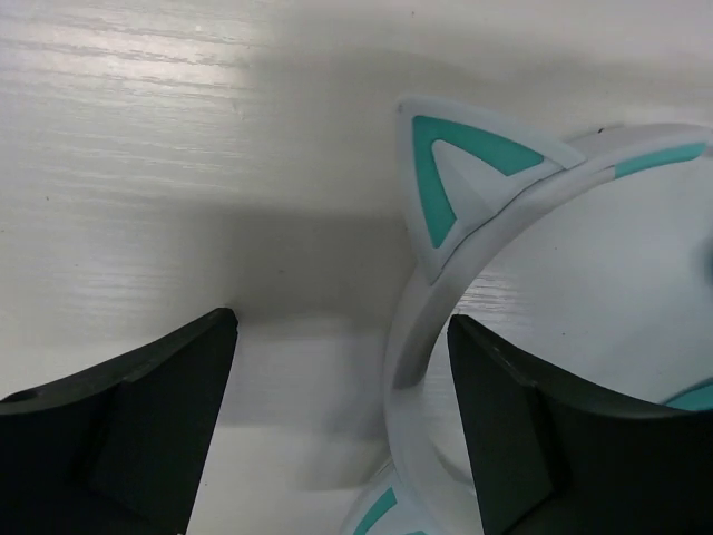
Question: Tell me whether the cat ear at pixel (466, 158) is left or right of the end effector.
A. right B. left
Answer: A

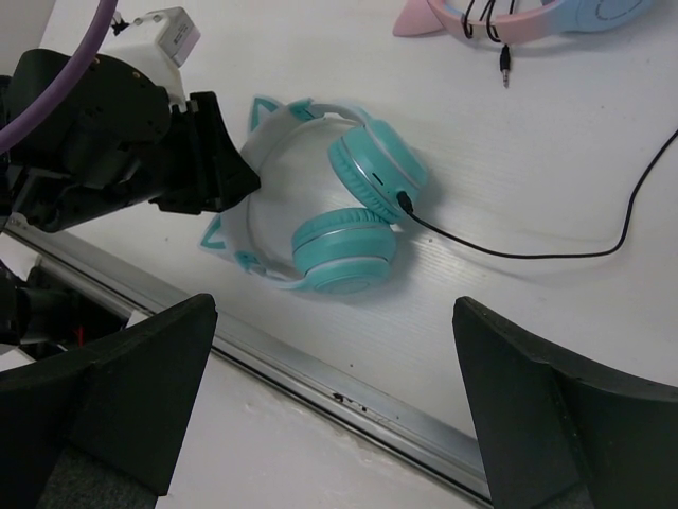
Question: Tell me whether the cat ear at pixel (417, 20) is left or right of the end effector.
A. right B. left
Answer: A

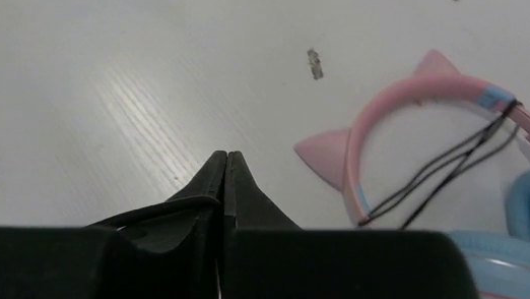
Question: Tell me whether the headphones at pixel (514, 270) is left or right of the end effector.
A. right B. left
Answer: A

